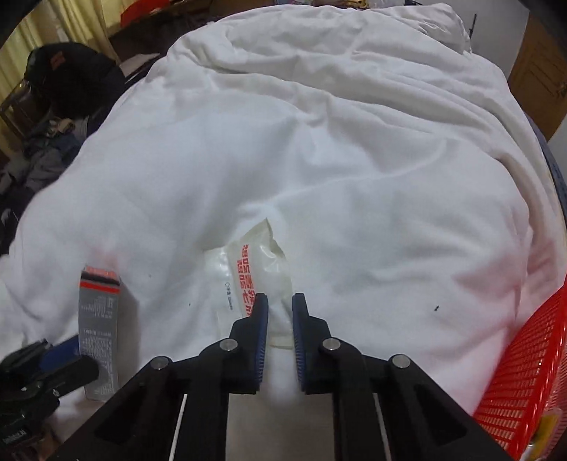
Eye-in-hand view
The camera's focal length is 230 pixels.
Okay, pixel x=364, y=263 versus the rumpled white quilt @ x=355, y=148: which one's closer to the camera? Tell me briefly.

Depth-wise, of pixel x=364, y=263 and the rumpled white quilt @ x=355, y=148, the nearer is pixel x=364, y=263.

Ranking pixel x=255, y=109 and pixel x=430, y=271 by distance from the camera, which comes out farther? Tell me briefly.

Between pixel x=255, y=109 and pixel x=430, y=271, the greater distance from the camera belongs to pixel x=255, y=109.

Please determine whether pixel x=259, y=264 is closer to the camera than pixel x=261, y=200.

Yes

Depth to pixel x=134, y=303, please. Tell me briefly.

Looking through the camera, pixel x=134, y=303 is about 124 mm away.

